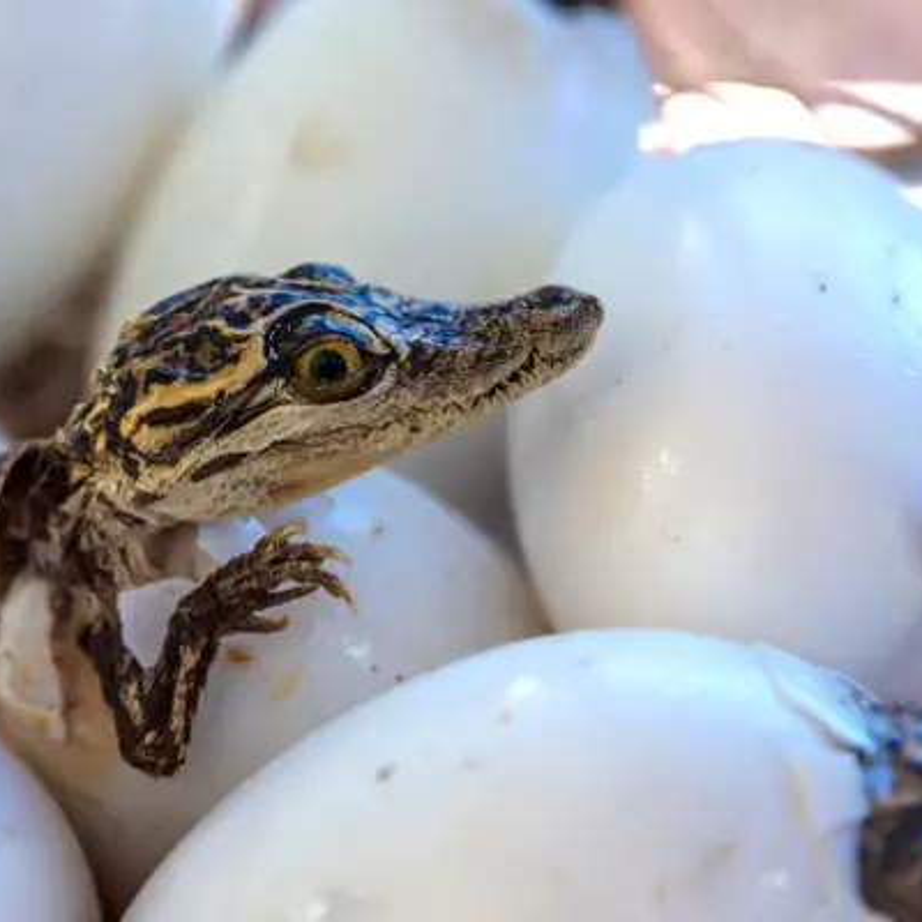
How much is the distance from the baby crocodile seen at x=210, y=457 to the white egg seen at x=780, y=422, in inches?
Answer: About 2.0 inches, straight-line.
